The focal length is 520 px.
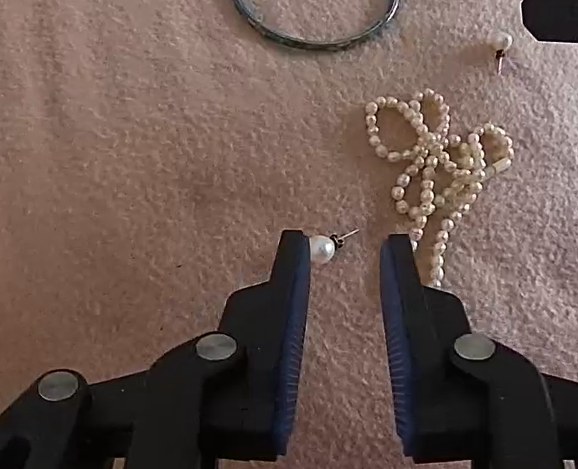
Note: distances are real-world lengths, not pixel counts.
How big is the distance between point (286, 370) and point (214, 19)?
14.5 centimetres

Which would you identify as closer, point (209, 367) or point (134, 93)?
point (209, 367)

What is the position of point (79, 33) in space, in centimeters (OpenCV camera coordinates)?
(-8.0, -7.0, 17.0)

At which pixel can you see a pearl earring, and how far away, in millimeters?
[323, 250], 158 millimeters

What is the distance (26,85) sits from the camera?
0.532 ft

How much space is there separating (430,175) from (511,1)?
0.343 ft

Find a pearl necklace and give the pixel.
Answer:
(435, 159)

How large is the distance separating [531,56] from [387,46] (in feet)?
0.218

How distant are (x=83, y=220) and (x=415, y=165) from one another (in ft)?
0.360

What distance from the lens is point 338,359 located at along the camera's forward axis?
15.2 cm

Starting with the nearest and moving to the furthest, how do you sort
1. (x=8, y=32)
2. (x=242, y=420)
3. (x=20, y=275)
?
(x=242, y=420) < (x=20, y=275) < (x=8, y=32)

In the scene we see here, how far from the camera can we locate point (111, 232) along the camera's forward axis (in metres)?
0.153

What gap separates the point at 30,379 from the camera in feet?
0.452

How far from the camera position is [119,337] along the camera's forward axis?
5.74 inches

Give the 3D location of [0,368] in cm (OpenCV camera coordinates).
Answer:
(-8.7, 4.5, 13.7)

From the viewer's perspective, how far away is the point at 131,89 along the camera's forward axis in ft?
0.548

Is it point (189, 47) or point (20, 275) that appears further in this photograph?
point (189, 47)

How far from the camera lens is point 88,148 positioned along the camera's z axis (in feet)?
0.523

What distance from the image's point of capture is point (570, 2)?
0.128 m
